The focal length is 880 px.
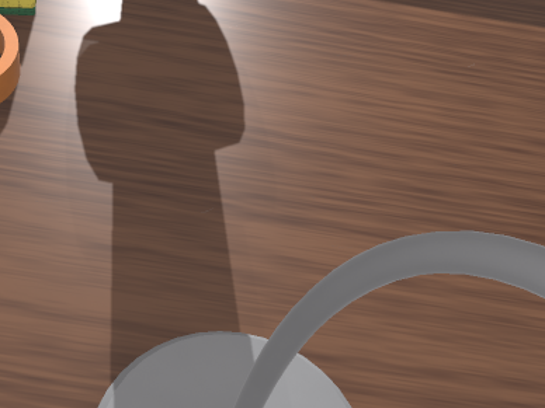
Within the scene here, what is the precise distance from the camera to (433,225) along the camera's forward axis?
1.927 feet

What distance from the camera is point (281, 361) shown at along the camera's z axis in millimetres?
353

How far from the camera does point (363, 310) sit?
53.3cm

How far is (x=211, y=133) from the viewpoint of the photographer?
60.7 cm

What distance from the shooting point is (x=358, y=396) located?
1.624 ft

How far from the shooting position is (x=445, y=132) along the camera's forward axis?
64.7cm

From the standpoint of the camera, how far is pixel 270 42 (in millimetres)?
680

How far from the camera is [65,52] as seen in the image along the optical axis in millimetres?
636

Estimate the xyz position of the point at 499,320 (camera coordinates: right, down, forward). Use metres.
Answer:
(0.138, 0.071, 0.546)

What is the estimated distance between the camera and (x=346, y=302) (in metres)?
0.30
